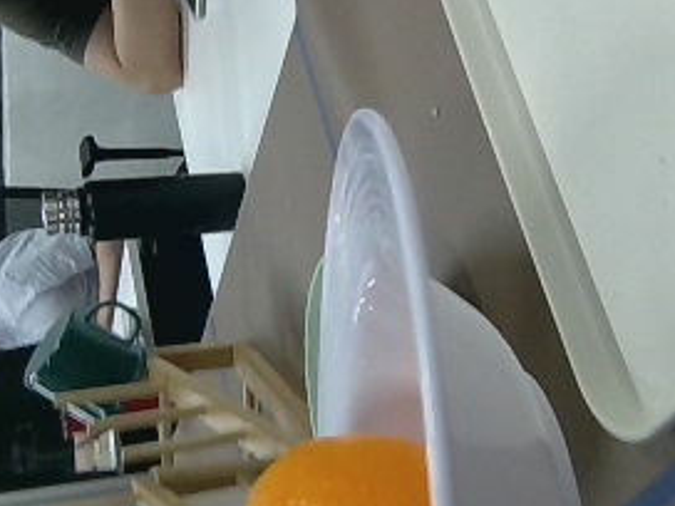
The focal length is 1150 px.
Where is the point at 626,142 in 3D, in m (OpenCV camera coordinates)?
(0.100, -0.038, 0.394)

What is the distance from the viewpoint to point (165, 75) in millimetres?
1586

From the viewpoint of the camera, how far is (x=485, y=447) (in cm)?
22.4

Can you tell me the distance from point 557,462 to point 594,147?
0.646 ft

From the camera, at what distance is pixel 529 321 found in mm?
480

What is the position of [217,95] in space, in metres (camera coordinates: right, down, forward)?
(-0.150, -0.197, 1.422)

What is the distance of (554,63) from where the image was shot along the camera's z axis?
1.429 feet

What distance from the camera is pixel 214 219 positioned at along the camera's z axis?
51.48 inches

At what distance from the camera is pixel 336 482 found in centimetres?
27.2

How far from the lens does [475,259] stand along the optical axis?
1.717 feet

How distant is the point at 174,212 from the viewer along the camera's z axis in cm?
129.4

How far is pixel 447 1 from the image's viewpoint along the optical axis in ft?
1.63

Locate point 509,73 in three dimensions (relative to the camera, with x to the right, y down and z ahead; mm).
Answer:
(71, -74, 469)

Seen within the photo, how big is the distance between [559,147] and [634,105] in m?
0.06

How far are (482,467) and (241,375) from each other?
0.71 metres
